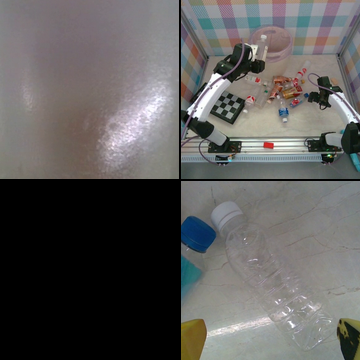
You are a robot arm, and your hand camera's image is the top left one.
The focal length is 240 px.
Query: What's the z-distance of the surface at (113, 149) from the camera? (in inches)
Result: 2.0 inches, roughly.
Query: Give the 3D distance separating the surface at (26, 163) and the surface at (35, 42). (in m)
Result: It's about 0.025 metres.
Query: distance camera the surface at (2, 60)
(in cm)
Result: 4.9 centimetres from the camera.
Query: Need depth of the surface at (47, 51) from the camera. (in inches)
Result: 1.9 inches.
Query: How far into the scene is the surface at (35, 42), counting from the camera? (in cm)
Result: Approximately 4.9 centimetres.
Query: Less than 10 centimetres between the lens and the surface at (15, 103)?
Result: Yes
